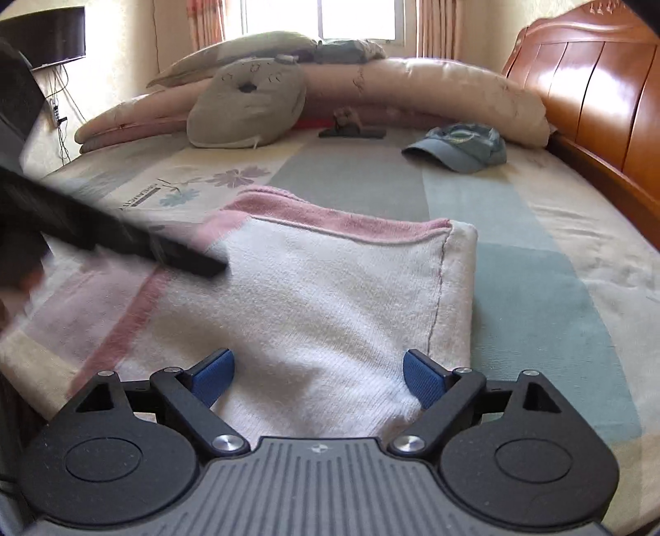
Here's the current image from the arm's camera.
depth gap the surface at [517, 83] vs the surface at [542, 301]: 17.0 inches
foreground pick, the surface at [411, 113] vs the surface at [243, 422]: the surface at [243, 422]
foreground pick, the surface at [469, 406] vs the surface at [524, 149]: the surface at [469, 406]
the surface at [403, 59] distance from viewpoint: 30.1 inches
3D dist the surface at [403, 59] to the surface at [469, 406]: 41.1 inches
